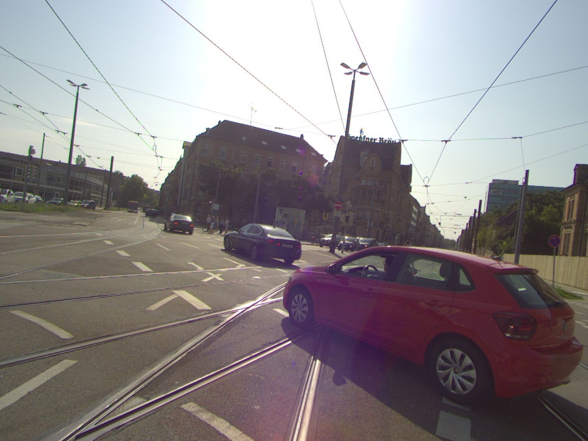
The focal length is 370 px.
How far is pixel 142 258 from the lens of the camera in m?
10.8

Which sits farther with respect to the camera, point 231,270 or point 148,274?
point 231,270

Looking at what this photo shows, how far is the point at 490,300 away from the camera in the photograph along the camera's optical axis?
3.49 meters

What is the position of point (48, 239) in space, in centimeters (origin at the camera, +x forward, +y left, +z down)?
(1267, 848, 64)

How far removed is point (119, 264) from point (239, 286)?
10.6 ft

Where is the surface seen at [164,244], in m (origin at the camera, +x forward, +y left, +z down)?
(16.72, 5.90, 1.04)

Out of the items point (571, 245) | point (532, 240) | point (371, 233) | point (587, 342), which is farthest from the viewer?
point (371, 233)

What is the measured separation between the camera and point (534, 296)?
329 centimetres

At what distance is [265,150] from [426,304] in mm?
68162

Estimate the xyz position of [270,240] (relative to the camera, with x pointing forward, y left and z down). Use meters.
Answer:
(14.27, 0.92, 0.74)

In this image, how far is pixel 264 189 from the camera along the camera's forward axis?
231ft

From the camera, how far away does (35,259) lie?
855cm

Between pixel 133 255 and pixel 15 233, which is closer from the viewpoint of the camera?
pixel 133 255

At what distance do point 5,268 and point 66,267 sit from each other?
1115 millimetres

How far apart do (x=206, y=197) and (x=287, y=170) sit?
16788mm

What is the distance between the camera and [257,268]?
12.5m

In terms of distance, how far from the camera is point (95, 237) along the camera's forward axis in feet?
52.7

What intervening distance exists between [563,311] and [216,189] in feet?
193

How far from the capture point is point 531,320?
126 inches

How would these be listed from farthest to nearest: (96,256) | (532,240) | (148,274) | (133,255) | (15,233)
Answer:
(532,240) > (15,233) > (133,255) > (96,256) > (148,274)

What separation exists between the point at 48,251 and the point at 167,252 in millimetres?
3882

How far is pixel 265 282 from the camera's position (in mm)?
9624

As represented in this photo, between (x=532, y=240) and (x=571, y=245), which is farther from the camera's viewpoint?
(x=532, y=240)
